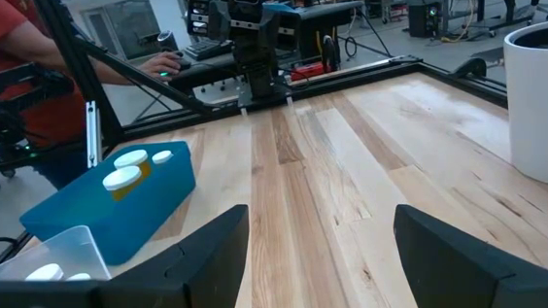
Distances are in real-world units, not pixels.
Going straight from pixel (119,23) to pixel (171,128) covers 388.5 centimetres.
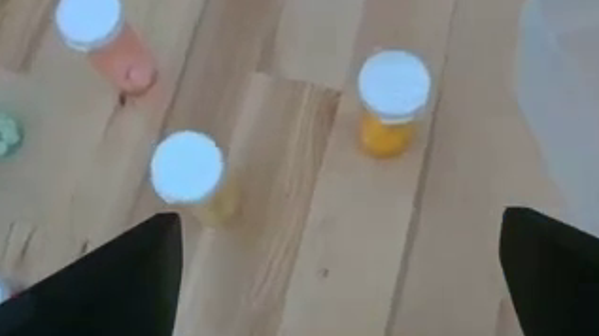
Going straight from pixel (191,33) to pixel (588,61) covers 19.2 centimetres.
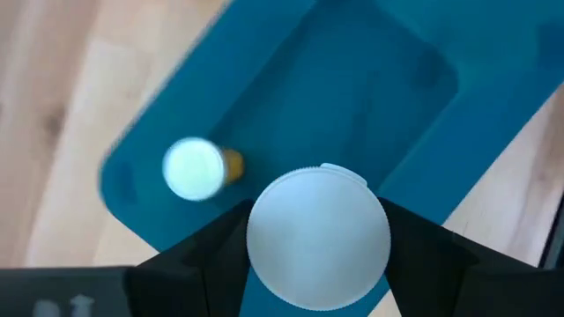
Going straight from pixel (326,61) to pixel (541,122) covers 14.3 centimetres.
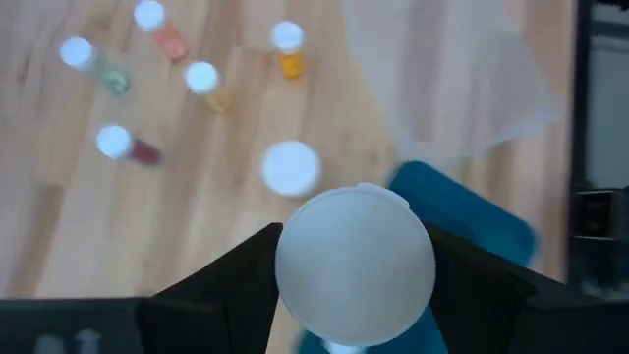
Going straight from pixel (21,230) to pixel (573,300) covers 42.2 centimetres.
